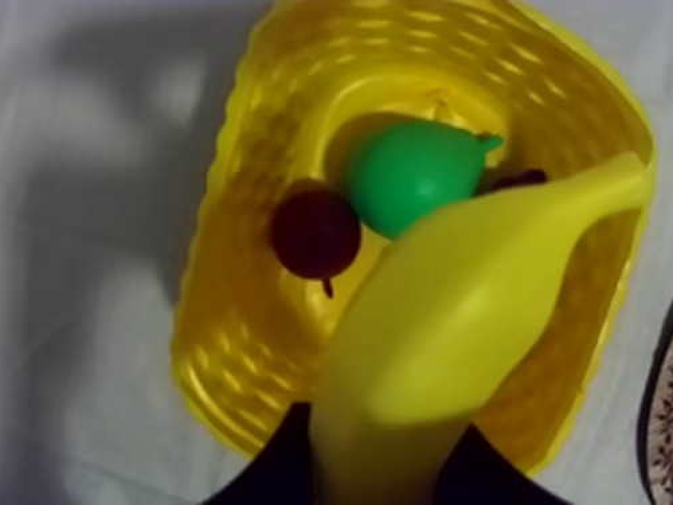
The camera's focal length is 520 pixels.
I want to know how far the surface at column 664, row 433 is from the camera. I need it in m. Its depth is about 0.317 m.
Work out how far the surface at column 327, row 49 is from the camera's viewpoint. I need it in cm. Estimated at 25.7 cm.
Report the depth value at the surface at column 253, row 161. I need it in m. Roughly 0.246 m.
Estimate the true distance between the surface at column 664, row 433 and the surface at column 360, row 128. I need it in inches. Around 12.3 in, point to point.
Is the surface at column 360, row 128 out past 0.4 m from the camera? no
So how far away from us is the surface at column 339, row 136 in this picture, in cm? The camera is 30.2 cm from the surface at column 339, row 136.
